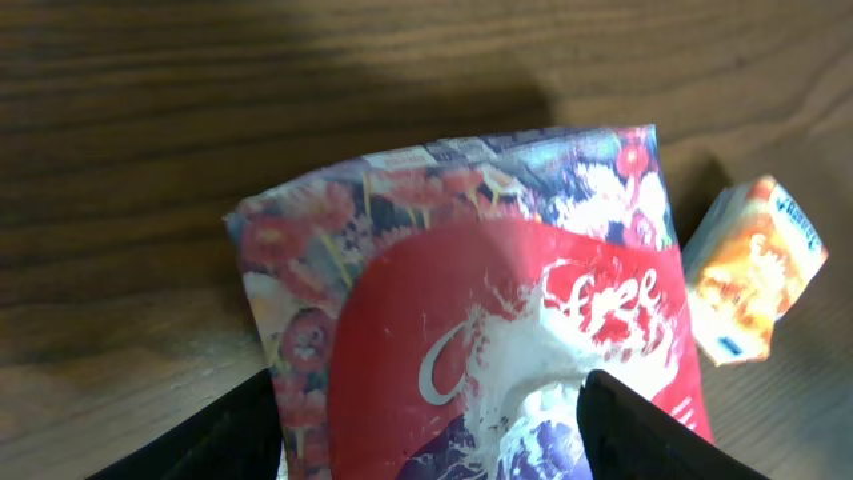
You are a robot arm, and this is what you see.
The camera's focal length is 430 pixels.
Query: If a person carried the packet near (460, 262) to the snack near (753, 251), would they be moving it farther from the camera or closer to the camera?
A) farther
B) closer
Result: A)
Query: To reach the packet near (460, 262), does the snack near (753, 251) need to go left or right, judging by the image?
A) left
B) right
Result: A)
